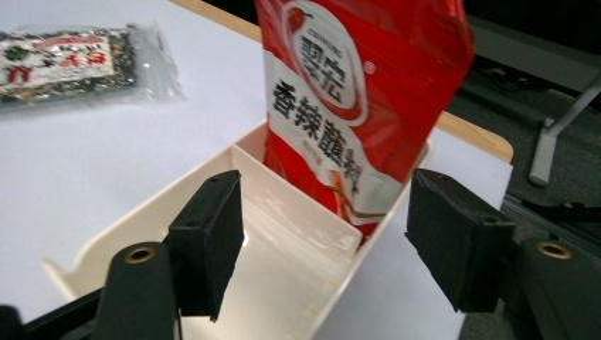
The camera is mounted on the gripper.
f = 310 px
pixel (133,237) distance from viewpoint: 219 mm
Euclidean distance pixel (114,217) to pixel (133,237): 63 mm
excess range of pixel (284,50) relative to pixel (180,245): 138 mm
3D distance between pixel (319,201) and pixel (180,245): 177 mm
closest to lens, pixel (319,201) or pixel (135,308): pixel (135,308)
direct distance pixel (135,308)–pixel (284,50): 188 mm
